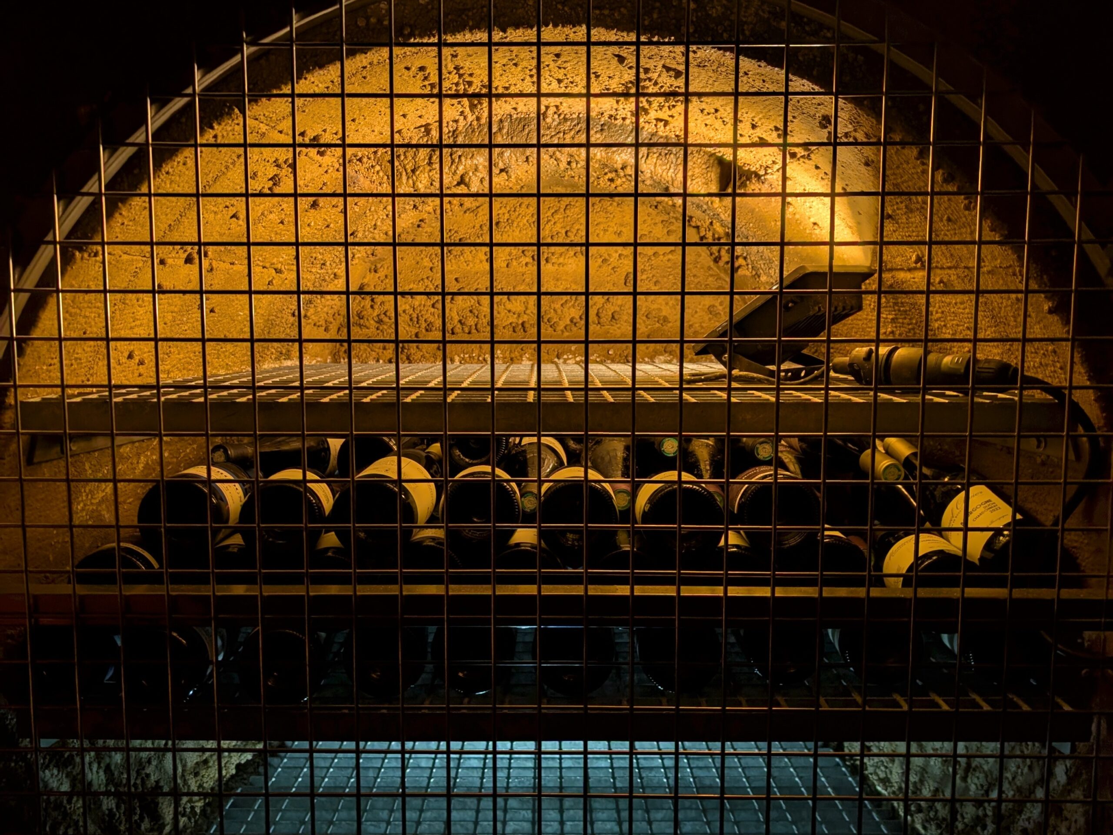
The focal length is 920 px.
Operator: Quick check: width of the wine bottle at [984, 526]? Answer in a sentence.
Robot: I'd say 0.064 m.
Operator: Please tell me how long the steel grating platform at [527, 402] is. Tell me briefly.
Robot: 0.937 m or so.
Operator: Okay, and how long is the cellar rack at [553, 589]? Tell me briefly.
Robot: Around 0.931 m long.
